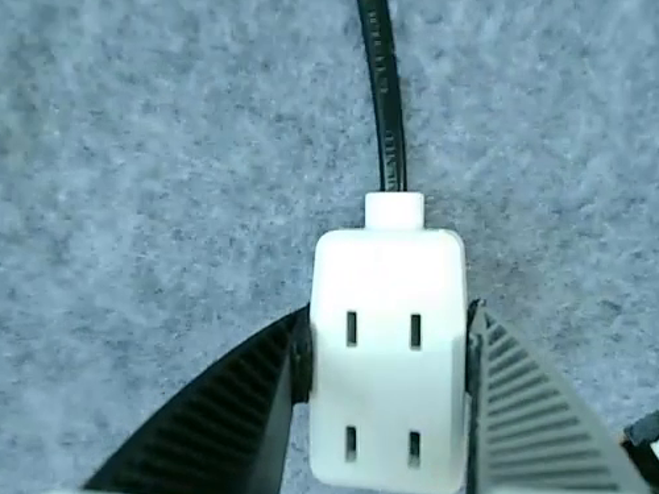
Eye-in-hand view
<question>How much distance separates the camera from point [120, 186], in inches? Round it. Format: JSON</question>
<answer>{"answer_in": 5}</answer>
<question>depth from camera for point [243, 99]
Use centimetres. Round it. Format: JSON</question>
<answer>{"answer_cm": 11}</answer>
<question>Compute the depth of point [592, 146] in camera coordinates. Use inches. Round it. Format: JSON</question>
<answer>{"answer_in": 5}</answer>
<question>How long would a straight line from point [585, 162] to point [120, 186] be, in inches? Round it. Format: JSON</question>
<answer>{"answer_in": 4}</answer>
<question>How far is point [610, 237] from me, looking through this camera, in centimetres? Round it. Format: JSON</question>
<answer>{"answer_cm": 13}</answer>
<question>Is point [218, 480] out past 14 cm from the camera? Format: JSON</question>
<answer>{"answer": false}</answer>
